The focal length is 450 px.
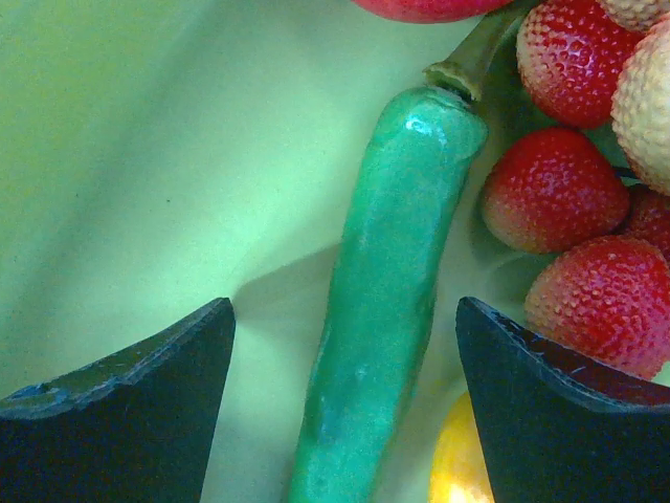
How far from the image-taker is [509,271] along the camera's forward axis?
0.525 ft

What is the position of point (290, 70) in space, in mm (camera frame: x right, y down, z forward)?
(-13, -55, 137)

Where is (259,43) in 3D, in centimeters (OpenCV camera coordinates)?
(-2.3, -6.2, 13.4)

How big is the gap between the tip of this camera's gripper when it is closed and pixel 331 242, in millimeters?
21

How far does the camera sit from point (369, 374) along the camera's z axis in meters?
0.130

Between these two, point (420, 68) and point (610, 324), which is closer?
point (610, 324)

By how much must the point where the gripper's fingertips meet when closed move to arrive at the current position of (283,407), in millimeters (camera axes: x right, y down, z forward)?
(-22, 39, 15)

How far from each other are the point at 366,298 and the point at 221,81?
0.078m

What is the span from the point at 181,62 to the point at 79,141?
0.039 m

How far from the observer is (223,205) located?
0.144 meters

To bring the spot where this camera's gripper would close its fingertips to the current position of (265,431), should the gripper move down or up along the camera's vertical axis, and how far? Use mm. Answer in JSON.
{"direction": "down", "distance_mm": 48}

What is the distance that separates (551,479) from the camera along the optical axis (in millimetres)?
81

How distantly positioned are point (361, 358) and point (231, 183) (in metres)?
0.067

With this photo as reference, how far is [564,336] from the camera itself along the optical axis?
4.58 inches

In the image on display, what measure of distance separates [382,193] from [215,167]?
5.4 cm

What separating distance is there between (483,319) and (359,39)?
9.1cm

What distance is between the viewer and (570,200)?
0.123 metres

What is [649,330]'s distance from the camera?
0.108 meters

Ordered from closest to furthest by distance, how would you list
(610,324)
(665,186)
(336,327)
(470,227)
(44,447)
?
(44,447) → (665,186) → (610,324) → (336,327) → (470,227)

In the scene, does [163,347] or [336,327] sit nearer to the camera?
[163,347]

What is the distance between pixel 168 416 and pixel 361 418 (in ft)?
0.191

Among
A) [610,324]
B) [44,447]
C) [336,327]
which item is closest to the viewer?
[44,447]

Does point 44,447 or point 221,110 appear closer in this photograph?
point 44,447

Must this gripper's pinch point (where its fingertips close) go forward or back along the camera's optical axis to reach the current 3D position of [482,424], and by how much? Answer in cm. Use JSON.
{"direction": "back", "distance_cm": 2.8}

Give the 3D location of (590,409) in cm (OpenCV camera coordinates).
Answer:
(3.9, 2.4, 6.7)

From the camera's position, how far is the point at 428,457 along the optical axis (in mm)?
176

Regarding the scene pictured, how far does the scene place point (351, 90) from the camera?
0.140 metres
